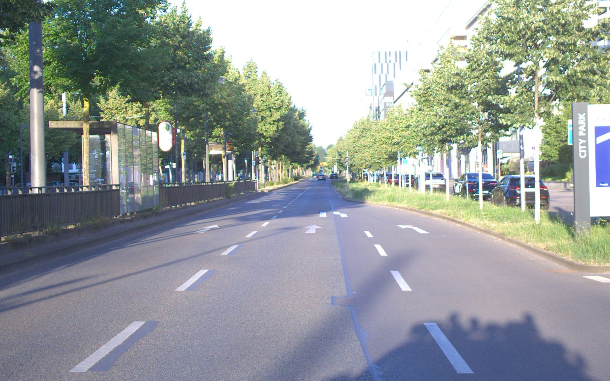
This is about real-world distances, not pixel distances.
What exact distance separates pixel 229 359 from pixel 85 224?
52.8ft

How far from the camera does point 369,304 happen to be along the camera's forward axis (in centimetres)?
1282

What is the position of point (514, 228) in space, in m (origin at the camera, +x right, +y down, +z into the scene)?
(4.99, 0.98, 25.65)

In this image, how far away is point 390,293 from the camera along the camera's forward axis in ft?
45.5

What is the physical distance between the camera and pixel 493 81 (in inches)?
1491

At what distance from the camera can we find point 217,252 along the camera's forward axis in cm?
2061

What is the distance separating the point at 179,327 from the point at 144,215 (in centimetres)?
2090

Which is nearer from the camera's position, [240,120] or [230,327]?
[230,327]

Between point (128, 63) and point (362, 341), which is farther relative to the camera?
point (128, 63)

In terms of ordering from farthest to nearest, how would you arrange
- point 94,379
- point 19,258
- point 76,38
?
1. point 76,38
2. point 19,258
3. point 94,379

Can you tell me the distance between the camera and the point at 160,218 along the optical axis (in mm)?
32369

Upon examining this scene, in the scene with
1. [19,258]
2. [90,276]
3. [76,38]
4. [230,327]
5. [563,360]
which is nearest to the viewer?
[563,360]

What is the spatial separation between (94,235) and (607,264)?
1164cm

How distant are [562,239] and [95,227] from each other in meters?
10.5

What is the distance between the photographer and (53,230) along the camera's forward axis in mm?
21726

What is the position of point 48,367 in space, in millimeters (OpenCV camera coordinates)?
(-1991, 1407, 8523)

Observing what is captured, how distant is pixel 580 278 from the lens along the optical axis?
16.1 m

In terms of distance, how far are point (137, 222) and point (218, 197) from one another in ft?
74.9

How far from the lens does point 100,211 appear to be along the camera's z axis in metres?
26.2

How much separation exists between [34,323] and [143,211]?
70.0ft

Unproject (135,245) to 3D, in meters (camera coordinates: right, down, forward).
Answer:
(-3.48, 1.22, 22.58)

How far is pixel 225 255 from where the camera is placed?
19.8 metres

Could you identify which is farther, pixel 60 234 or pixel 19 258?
pixel 60 234
